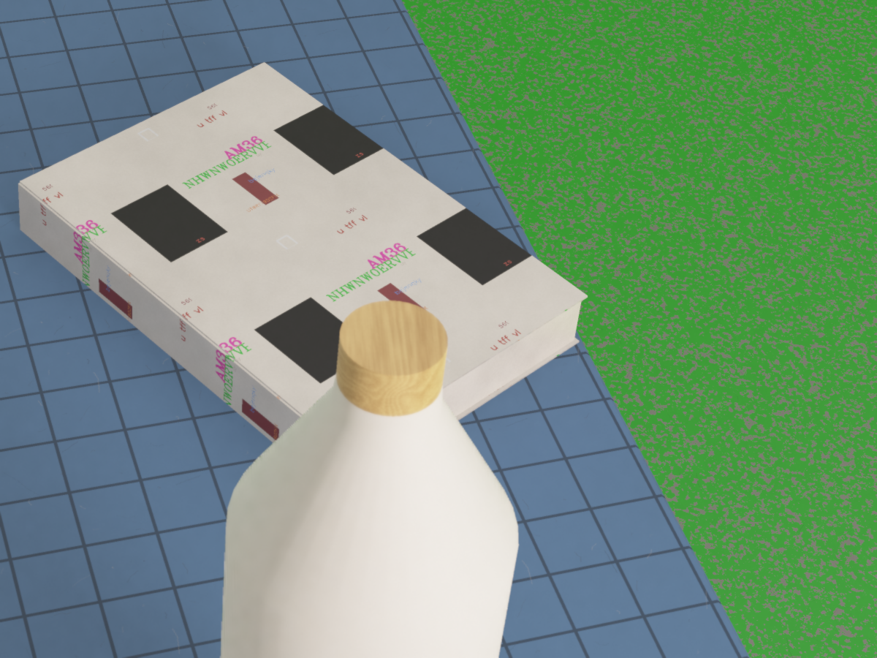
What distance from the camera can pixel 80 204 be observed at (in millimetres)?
1068

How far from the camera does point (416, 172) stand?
3.638 ft

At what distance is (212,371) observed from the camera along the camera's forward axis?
3.341 ft

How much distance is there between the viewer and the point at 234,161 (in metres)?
1.102

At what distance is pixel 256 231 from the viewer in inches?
41.94

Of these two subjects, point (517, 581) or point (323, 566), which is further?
point (517, 581)

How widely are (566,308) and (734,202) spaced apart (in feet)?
4.962

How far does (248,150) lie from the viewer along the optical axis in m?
1.109

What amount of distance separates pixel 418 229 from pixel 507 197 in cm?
142.5

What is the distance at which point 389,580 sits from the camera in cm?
62.9

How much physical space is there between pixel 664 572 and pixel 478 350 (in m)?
0.135

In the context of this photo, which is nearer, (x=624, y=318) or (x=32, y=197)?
(x=32, y=197)

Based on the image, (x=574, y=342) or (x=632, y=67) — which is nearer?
(x=574, y=342)

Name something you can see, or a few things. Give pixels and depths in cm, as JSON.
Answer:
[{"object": "book", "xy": [288, 250], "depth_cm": 105.7}]

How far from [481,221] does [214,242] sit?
0.433 feet

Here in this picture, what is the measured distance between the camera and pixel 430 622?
2.087ft

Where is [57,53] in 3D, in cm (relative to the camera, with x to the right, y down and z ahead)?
(-20.7, -14.9, 120.3)

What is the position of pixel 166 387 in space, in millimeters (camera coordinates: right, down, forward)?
(-126, 27, 1026)
